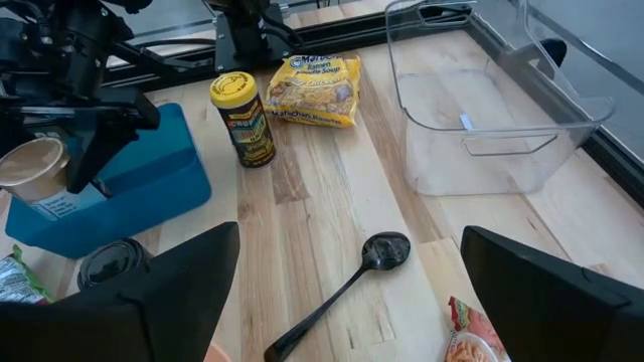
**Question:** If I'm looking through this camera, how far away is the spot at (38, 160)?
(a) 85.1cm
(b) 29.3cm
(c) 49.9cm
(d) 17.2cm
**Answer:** b

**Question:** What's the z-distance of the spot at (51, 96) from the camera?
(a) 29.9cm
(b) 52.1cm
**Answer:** a

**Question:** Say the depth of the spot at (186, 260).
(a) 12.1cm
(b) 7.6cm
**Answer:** b

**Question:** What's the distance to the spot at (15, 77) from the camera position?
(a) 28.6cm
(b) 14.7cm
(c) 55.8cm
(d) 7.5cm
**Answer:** a

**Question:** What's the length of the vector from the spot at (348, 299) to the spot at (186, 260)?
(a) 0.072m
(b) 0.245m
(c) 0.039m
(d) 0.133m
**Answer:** b

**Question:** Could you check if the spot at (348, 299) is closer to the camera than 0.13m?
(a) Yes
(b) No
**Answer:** b

